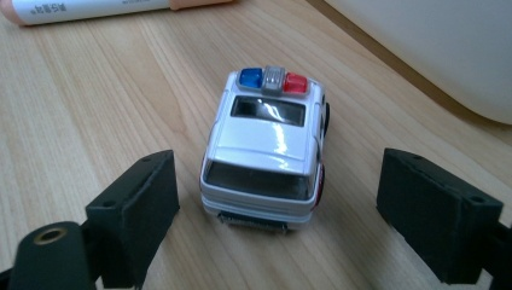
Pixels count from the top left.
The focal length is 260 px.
Q: Point to a small white toy police car, then give the depth in centimeters. It may not be in the frame, in which case answer null.
A: (266,149), 7.5 centimeters
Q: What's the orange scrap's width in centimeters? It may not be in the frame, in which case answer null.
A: null
